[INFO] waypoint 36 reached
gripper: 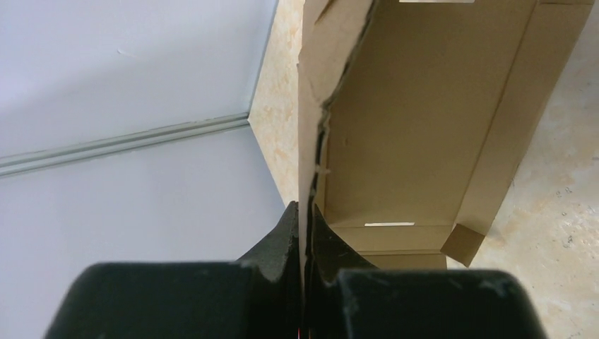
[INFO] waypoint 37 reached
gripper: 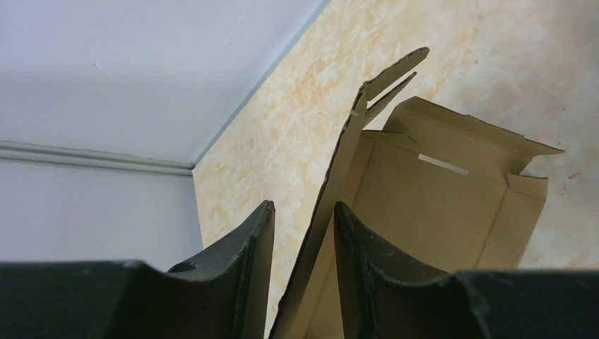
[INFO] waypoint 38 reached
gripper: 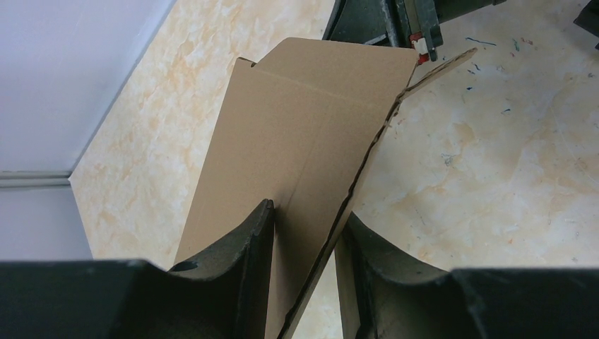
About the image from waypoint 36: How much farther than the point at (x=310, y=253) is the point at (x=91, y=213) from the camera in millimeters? 559
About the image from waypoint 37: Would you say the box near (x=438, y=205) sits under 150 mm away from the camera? No.
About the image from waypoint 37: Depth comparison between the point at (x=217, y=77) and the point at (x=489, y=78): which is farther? point at (x=217, y=77)
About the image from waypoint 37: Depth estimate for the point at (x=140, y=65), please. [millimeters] 521
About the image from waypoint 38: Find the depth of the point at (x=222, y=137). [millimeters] 197
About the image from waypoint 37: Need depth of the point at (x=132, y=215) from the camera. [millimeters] 685
